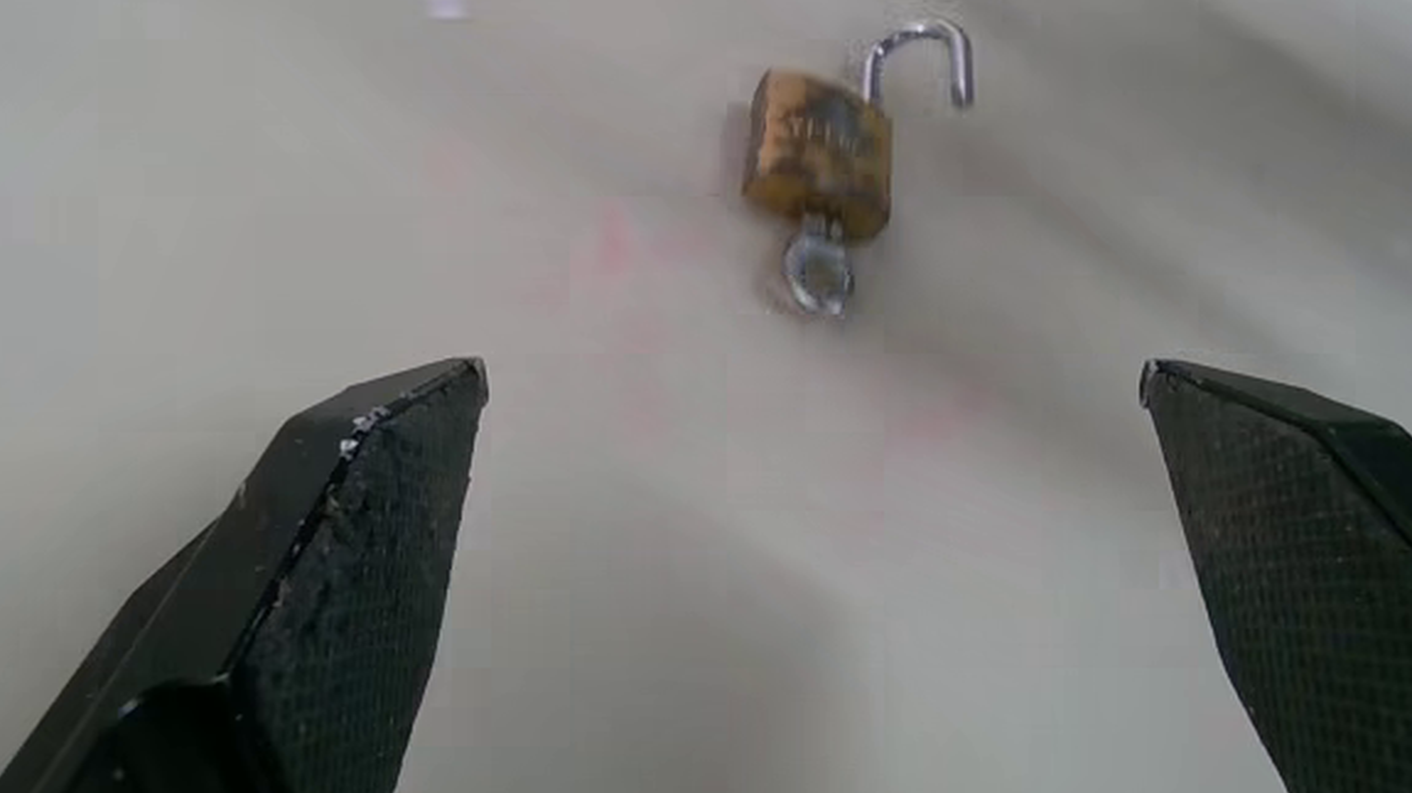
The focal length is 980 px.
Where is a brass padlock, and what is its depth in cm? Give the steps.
Location: (816, 168)
Edges: (758, 91), (889, 172)
Span in the image = √((889 − 758)² + (172 − 91)²) = 154 px
True span ≈ 2.5 cm
Depth = focal length × true span ÷ span in the image = 980 × 2.5 ÷ 154 = 15.9 cm
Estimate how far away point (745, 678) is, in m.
0.09
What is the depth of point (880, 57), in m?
0.17
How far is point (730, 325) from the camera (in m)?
0.14
